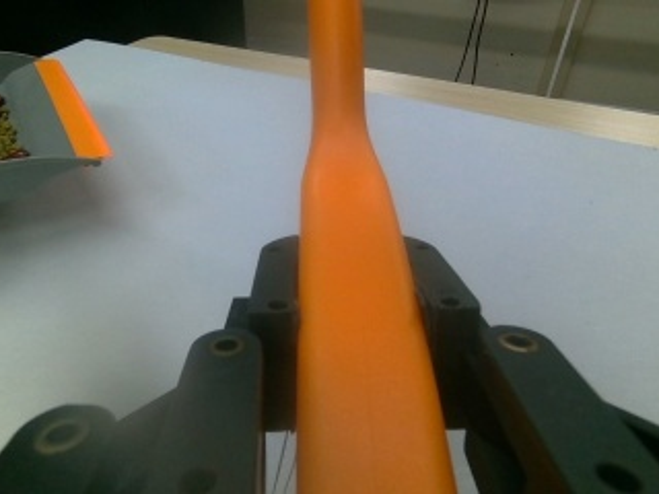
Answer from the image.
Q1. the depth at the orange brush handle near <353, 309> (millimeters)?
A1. 84

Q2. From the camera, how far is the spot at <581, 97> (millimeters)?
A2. 1281

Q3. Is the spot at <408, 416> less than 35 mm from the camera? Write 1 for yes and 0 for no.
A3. 0

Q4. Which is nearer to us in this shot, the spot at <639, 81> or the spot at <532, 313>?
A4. spot at <532, 313>

